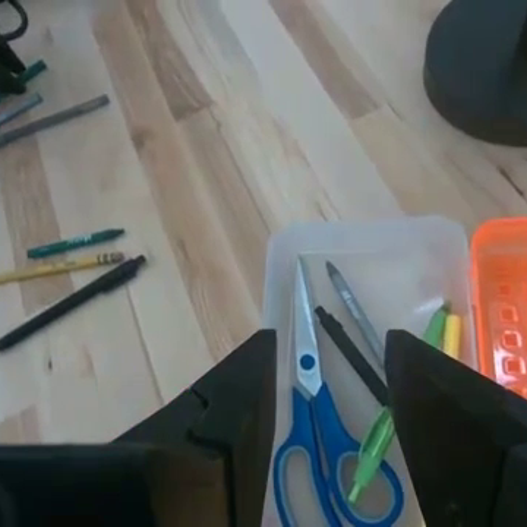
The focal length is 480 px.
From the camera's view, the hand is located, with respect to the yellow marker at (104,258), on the right.
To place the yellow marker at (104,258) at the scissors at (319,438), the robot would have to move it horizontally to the right in the image.
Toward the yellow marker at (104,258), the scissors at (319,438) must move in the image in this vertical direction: up.
